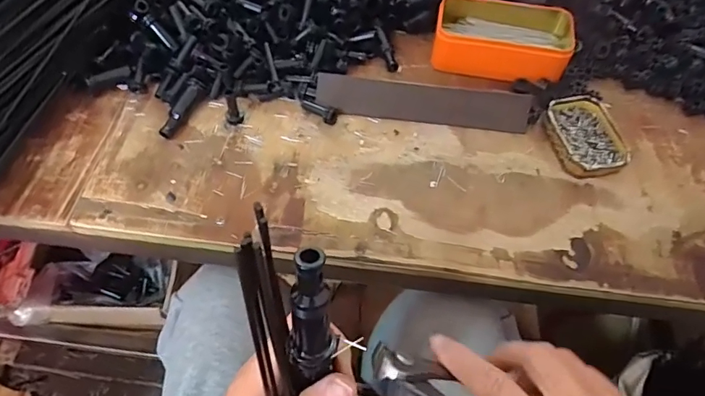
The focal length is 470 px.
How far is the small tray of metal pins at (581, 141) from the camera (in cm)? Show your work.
Opposite edges: (562, 97), (604, 175)
Actual size ≈ 8.9 cm
Size in the image = sqrt((604 - 562)^2 + (175 - 97)^2) = 89 px
Depth = focal length * actual size / size in the image = 470 * 8.9 / 89 = 47.0 cm
